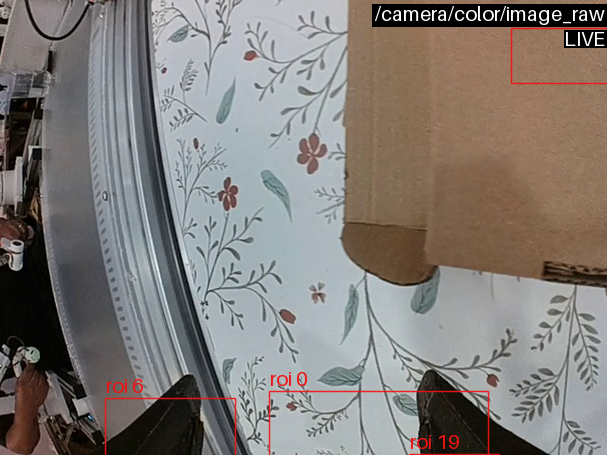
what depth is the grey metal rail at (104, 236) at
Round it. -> 31 cm.
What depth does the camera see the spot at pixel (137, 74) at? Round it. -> 26 cm.
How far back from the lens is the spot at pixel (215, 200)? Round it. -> 20 cm.
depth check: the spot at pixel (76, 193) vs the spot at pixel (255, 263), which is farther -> The spot at pixel (76, 193).
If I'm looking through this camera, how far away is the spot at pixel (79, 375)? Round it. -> 52 cm.
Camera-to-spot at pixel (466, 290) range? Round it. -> 12 cm.
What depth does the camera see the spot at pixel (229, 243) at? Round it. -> 19 cm.
